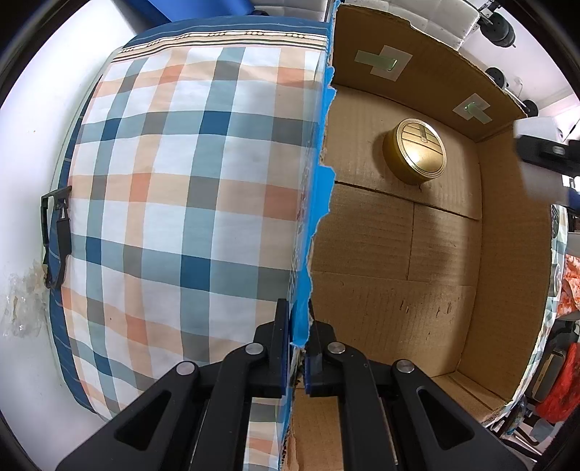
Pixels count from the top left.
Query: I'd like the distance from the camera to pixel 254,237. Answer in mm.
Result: 197 millimeters
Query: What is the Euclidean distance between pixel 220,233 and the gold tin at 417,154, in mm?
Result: 200 millimeters
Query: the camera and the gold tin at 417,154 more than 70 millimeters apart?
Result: Yes
